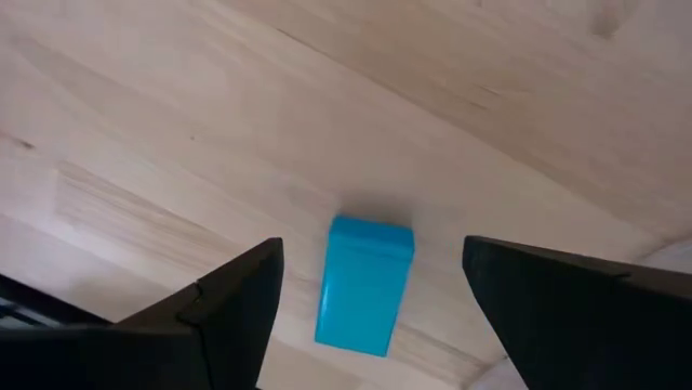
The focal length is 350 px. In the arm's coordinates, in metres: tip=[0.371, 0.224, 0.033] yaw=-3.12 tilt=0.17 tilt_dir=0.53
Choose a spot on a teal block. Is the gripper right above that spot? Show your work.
Teal block: at (363, 284)
Spot straight below the gripper: (385, 196)
Offset right in the image ≈ -0.006 m
Offset up in the image ≈ -0.033 m
Image right, in the arm's axes = (cos(yaw), sin(yaw)) = (cos(-3.12), sin(-3.12)) = (-1.000, -0.022)
Image up, in the arm's axes = (-sin(yaw), cos(yaw)) = (0.022, -1.000)
Move = offset right × image right + offset up × image up = -0.006 × (-1.000, -0.022) + (-0.033) × (0.022, -1.000) = (0.005, 0.033) m
New position = tip + move = (0.371, 0.224) + (0.005, 0.033) = (0.376, 0.257) m
Distance to move = √(0.005² + 0.033²) = 0.033 m
Lined up (within 0.02 m)? 0.033 ≥ 0.02, so no
